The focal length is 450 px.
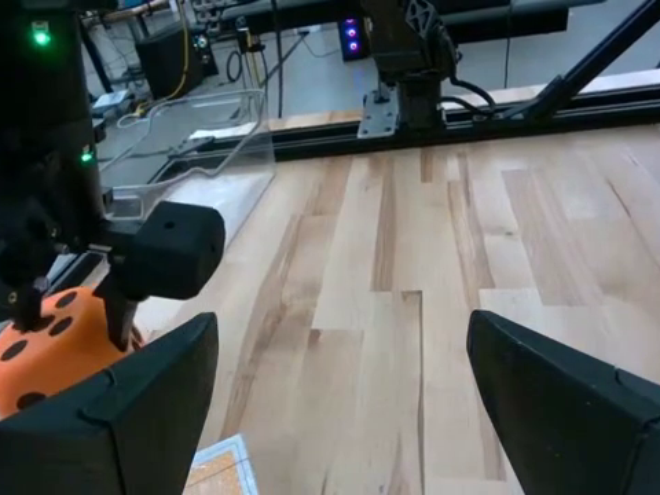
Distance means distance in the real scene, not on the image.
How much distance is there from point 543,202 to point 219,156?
1.421 feet

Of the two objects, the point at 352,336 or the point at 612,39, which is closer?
the point at 352,336

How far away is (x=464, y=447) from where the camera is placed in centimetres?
26.1

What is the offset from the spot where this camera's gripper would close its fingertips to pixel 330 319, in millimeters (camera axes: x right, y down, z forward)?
(-4, 39, 254)

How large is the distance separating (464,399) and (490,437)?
0.095 ft

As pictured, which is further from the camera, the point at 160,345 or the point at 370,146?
the point at 370,146

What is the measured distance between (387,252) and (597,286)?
169 mm

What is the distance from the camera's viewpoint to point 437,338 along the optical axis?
330 millimetres

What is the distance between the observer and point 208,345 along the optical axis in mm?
96

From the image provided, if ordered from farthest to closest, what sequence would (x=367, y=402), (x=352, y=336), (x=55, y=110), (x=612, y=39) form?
(x=612, y=39) → (x=352, y=336) → (x=367, y=402) → (x=55, y=110)

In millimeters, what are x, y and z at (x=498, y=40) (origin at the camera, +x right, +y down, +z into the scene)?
(335, -413, 907)

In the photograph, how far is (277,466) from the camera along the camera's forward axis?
26.8 centimetres

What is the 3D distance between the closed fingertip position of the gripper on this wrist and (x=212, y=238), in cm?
15.9

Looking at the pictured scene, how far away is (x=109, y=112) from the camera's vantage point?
3739 millimetres

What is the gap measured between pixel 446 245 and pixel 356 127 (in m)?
0.286

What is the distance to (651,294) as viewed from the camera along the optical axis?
0.330 m

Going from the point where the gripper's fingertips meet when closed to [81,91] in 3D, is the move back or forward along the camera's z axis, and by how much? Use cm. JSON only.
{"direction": "forward", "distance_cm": 9.3}

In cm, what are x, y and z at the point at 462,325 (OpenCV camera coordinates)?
(9.8, 5.8, 33.6)

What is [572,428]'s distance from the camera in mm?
73

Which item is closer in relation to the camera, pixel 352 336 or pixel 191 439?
pixel 191 439

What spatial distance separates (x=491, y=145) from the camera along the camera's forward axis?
56.1 centimetres

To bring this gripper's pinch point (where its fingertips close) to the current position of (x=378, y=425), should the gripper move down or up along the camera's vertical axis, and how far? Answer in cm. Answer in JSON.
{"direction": "down", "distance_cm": 9.2}

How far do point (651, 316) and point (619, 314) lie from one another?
0.018 m

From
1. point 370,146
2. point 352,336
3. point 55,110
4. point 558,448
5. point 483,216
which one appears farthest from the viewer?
point 370,146

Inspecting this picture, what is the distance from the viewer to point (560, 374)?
7.6 cm

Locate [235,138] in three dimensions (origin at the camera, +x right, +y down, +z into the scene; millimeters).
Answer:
(-148, -171, 690)

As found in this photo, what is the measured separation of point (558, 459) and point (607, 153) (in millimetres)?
517
